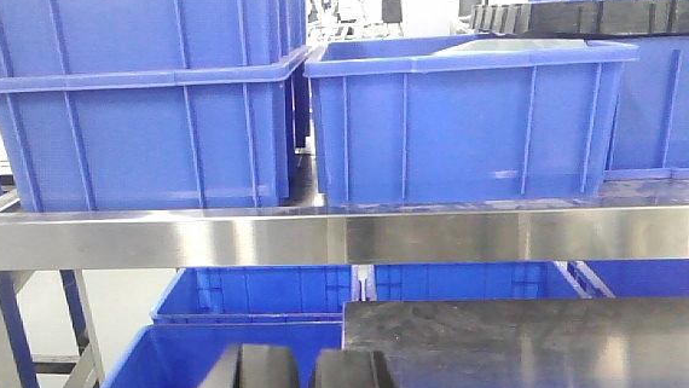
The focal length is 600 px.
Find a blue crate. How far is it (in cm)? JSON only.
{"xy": [418, 126], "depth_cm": 66.2}
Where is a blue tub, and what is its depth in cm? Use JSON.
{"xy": [279, 293], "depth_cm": 142.2}
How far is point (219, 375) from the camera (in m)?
0.105
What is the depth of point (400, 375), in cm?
53.2
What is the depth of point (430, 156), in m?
0.673
